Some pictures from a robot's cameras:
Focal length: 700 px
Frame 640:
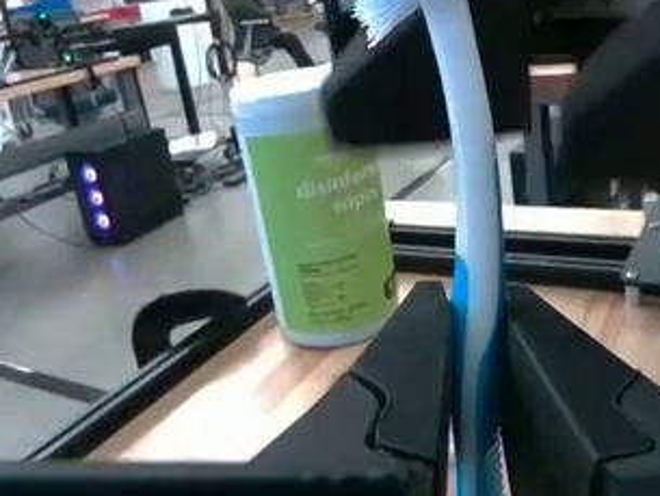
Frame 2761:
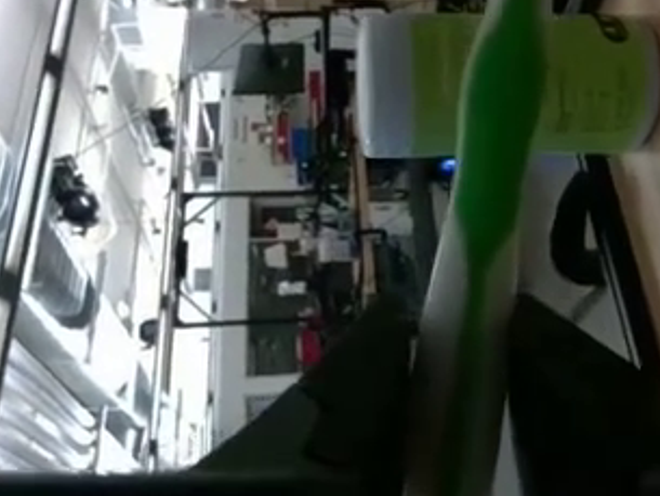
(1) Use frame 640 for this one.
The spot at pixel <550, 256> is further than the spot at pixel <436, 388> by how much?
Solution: By about 25.0 inches.
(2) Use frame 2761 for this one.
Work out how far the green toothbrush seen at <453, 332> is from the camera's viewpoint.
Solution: Roughly 3.5 inches.
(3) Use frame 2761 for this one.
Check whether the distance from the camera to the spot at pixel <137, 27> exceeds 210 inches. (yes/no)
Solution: no
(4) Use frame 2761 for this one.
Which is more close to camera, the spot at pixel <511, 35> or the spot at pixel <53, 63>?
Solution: That's the spot at pixel <511, 35>.
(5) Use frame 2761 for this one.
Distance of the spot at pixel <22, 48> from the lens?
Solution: About 140.1 inches from the camera.
